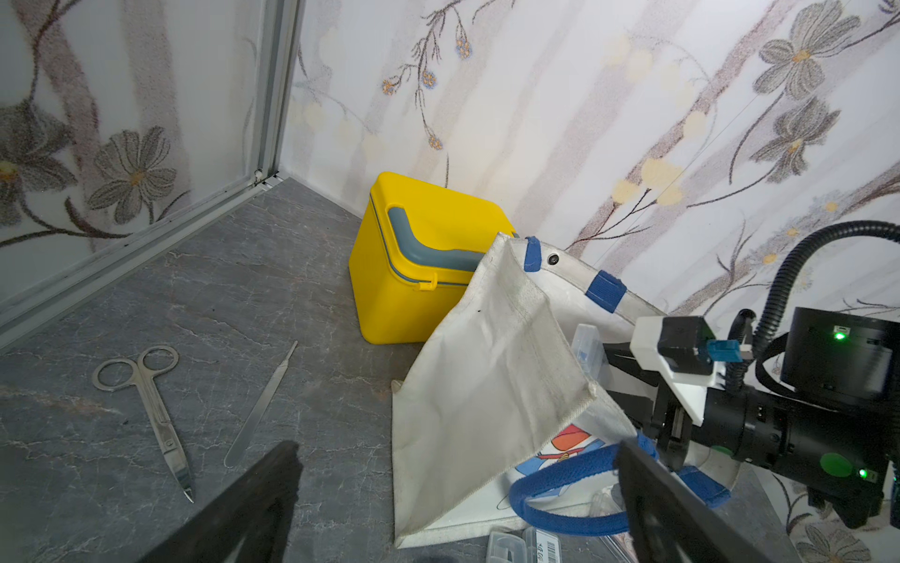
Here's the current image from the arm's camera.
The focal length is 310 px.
quick one: in the image, would the canvas bag near column 501, row 409 go down or up to get to the yellow box near column 429, row 229?
up
In this frame, does nudging the gripper right put more distance between it and the yellow box near column 429, row 229? Answer yes or no.
yes
Relative to the gripper, is the canvas bag near column 501, row 409 positioned on the left or the right in this image?
right
Destination is the canvas bag near column 501, row 409. Moving the yellow box near column 429, row 229 there: closer to the camera or farther from the camera?
closer
